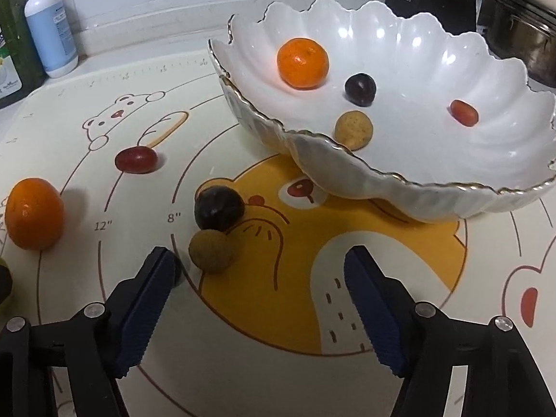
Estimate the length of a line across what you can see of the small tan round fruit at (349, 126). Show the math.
Real size ≈ 2.6 cm
Opposite edges: (337, 119), (370, 139)
Apparent size = √((370 − 337)² + (139 − 119)²) = 39 px
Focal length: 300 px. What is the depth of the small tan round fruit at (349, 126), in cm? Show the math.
Distance from the camera = focal length × real size ÷ apparent size = 300 × 2.6 ÷ 39 = 20.0 cm
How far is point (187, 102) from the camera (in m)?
0.272
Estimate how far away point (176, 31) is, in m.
0.414
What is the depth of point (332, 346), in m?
0.121
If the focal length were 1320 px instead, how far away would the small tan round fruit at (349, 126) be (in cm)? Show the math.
Distance from the camera = focal length × real size ÷ apparent size = 1320 × 2.6 ÷ 39 = 88.0 cm
